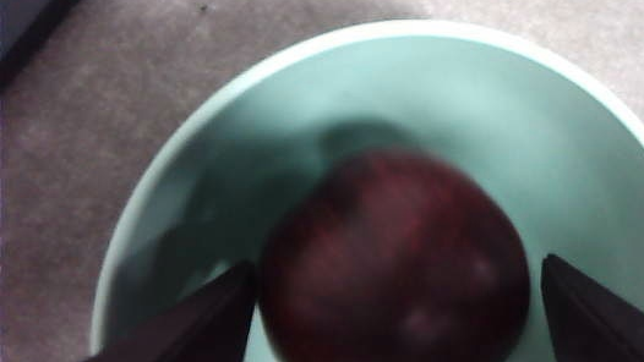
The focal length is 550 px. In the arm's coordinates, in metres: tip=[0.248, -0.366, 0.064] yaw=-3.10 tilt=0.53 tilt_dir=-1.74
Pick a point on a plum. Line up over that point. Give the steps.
Plum: at (399, 292)
Where the gripper would land: (405, 273)
Offset right in the picture ≈ -0.004 m
Offset up in the picture ≈ -0.001 m
Picture right, in the arm's axes = (cos(yaw), sin(yaw)) = (cos(-3.10), sin(-3.10)) = (-0.999, -0.042)
Picture up, in the arm's axes = (-sin(yaw), cos(yaw)) = (0.042, -0.999)
Move = offset right · picture right + offset up · picture up = -0.004 · (-0.999, -0.042) + (-0.001) · (0.042, -0.999) = (0.004, 0.001) m
Target = tip + move = (0.248, -0.366) + (0.004, 0.001) = (0.252, -0.365) m
Length of the move = √(0.004² + 0.001²) = 0.004 m
Lined up to begin with (within 0.02 m)? 0.004 < 0.02, so yes
